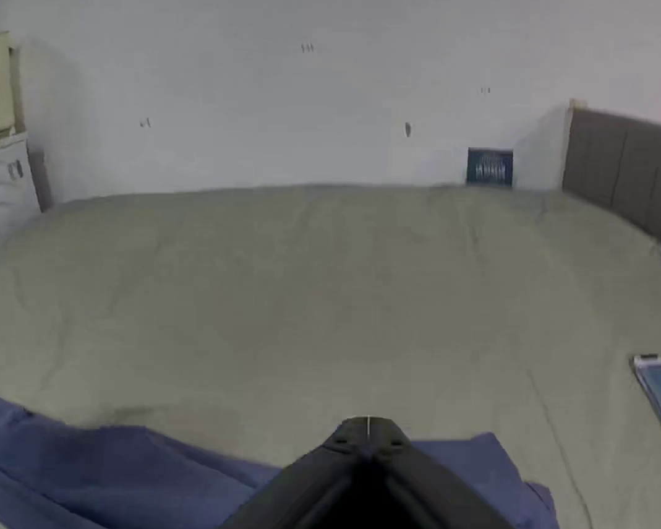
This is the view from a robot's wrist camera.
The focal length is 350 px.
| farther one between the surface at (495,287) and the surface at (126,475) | The surface at (495,287). |
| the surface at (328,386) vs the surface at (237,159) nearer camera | The surface at (328,386). |
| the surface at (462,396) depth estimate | 34.5 centimetres. |
